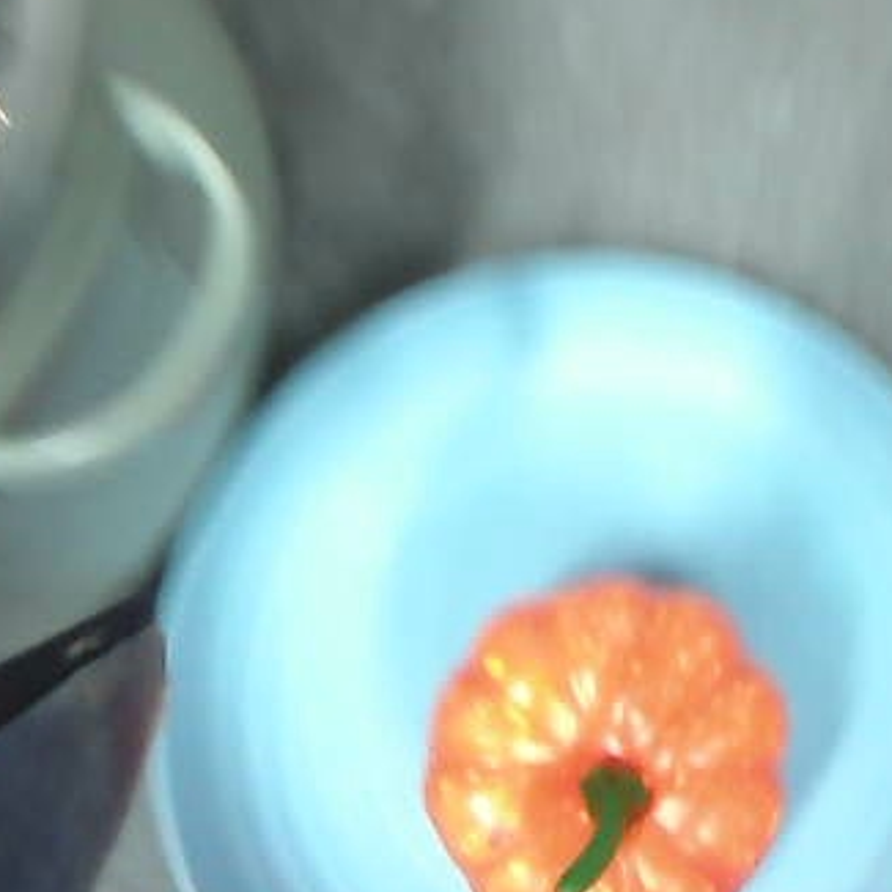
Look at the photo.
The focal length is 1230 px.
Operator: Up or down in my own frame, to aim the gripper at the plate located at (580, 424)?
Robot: down
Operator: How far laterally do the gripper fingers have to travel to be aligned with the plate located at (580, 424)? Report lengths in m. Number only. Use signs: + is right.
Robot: -0.005
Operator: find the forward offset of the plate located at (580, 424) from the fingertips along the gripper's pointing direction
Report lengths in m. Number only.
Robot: 0.180
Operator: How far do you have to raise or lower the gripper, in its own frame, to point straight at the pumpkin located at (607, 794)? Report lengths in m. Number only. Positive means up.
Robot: -0.087
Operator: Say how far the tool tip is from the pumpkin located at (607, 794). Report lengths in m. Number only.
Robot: 0.118
